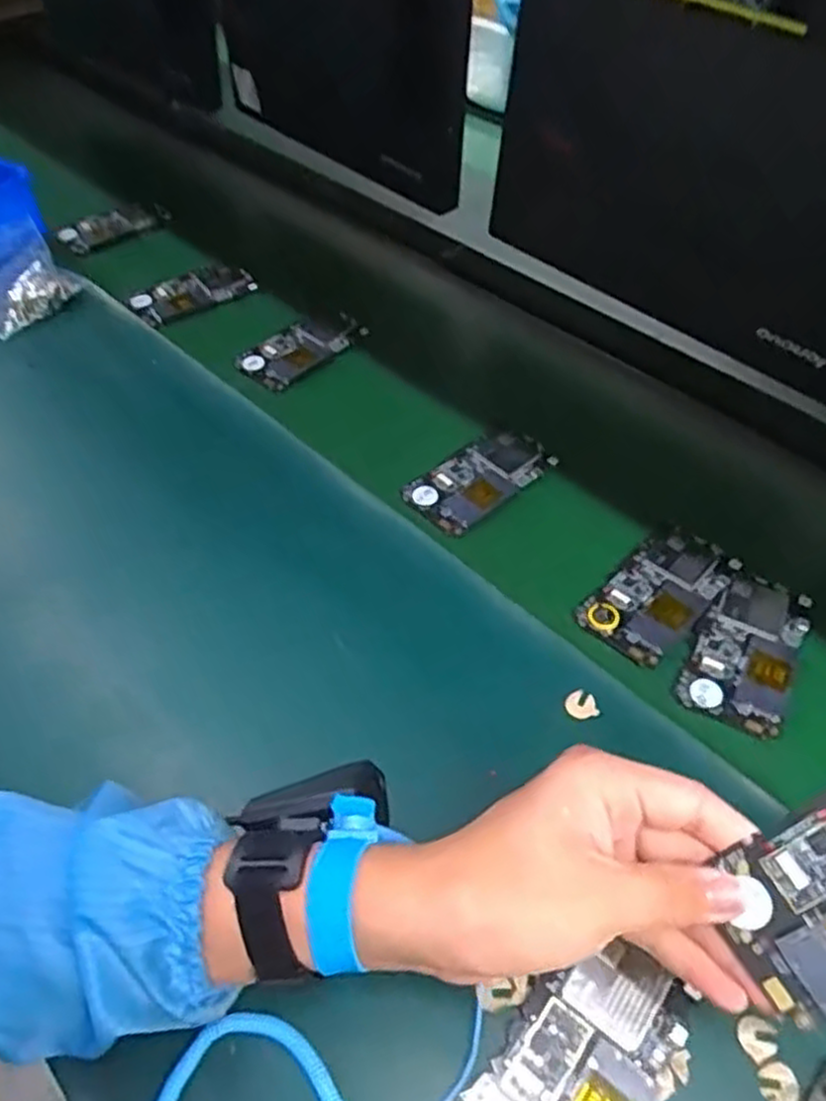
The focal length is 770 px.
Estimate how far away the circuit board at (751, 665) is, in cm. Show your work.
Opposite edges: (780, 585), (728, 724)
Actual size ≈ 10.0 cm
Apparent size = √((780 - 728)² + (724 - 585)²) = 148 px
Distance from the camera = focal length · actual size / apparent size = 770 · 10.0 / 148 = 52.0 cm
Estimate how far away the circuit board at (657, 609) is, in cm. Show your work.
Opposite edges: (701, 539), (611, 647)
Actual size ≈ 9.9 cm
Apparent size = √((701 - 611)² + (647 - 539)²) = 141 px
Distance from the camera = focal length · actual size / apparent size = 770 · 9.9 / 141 = 54.1 cm
